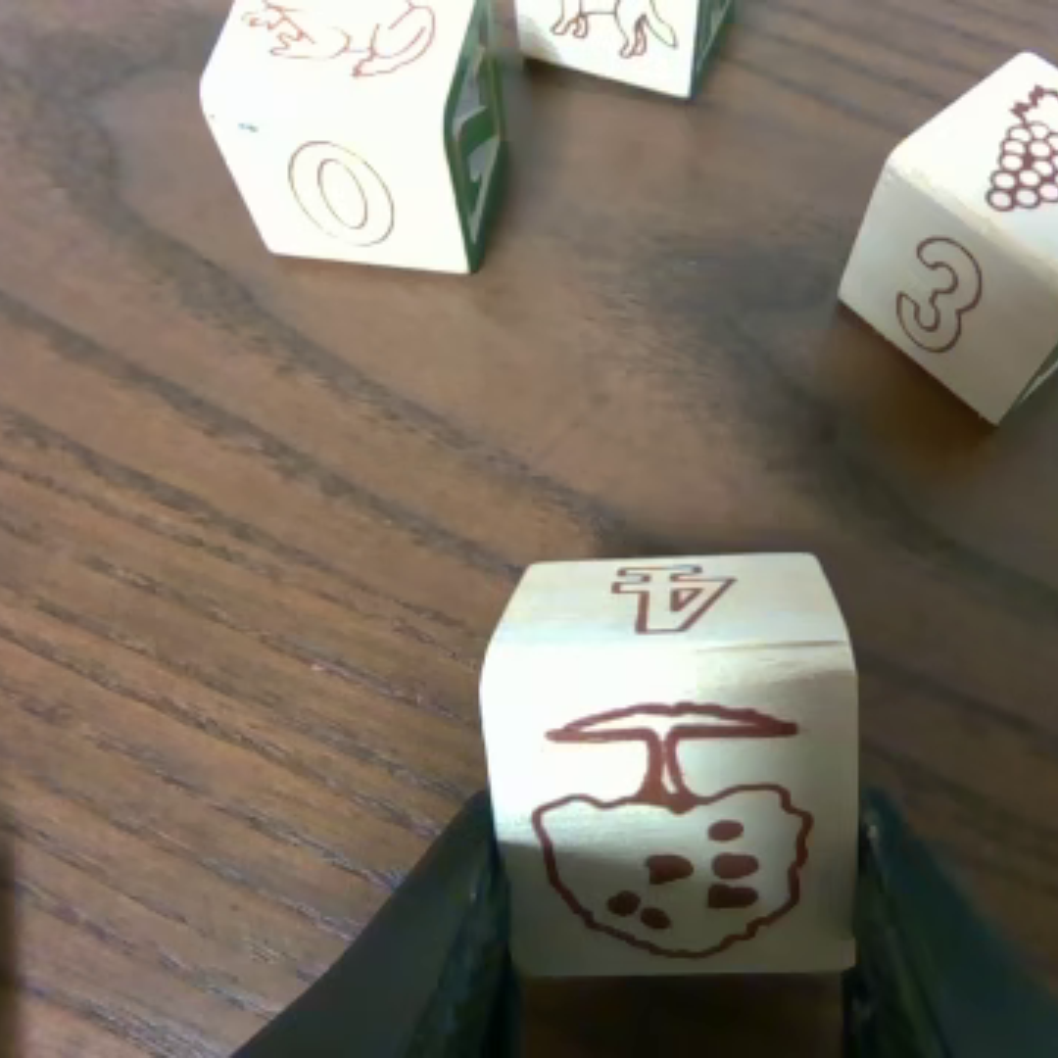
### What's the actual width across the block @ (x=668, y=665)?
I'd estimate 3.1 centimetres.

